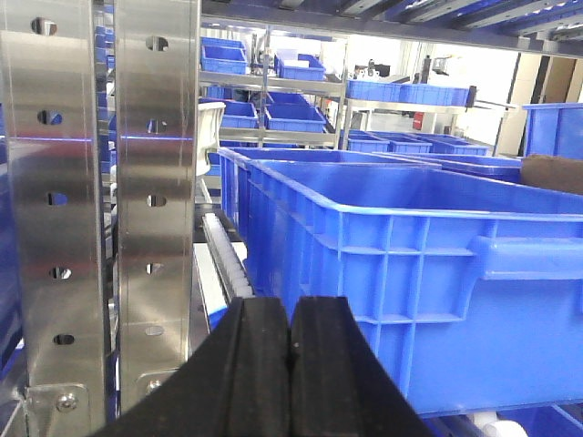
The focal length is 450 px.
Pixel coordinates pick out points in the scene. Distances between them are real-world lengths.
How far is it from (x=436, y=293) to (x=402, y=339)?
0.041 meters

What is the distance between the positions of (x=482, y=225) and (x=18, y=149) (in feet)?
0.961

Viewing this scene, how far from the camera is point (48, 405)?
29.6 cm

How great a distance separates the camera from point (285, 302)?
431 mm

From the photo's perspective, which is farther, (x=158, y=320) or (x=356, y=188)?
(x=356, y=188)

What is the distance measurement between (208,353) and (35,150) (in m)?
0.211

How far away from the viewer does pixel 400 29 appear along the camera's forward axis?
1.042 m

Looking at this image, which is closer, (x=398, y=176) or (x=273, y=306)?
(x=273, y=306)

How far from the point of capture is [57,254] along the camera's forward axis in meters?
0.271

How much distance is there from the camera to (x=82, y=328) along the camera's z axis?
11.30 inches

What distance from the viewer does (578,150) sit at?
1.170 metres

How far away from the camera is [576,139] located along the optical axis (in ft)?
3.846

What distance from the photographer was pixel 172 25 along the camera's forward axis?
25.6 cm

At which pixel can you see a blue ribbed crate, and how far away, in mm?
[428,264], 313 mm

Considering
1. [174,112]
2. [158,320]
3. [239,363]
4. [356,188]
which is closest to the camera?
[239,363]

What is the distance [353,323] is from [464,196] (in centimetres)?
60.7

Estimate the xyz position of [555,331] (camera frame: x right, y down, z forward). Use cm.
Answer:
(21.0, 10.2, 34.5)

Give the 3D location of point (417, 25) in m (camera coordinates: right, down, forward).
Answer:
(0.319, -0.403, 1.051)
